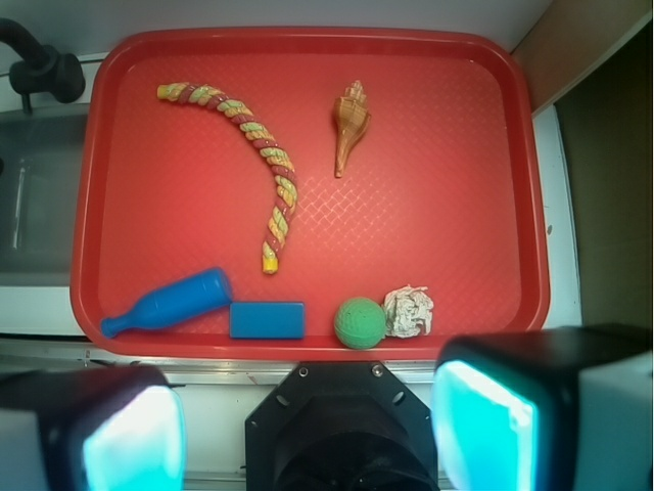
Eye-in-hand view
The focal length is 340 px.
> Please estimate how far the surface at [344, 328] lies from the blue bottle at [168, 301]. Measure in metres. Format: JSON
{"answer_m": 0.142}
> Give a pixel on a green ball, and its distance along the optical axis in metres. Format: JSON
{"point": [361, 322], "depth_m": 0.269}
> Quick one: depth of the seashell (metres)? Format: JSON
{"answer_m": 0.304}
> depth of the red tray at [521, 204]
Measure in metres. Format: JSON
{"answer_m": 0.305}
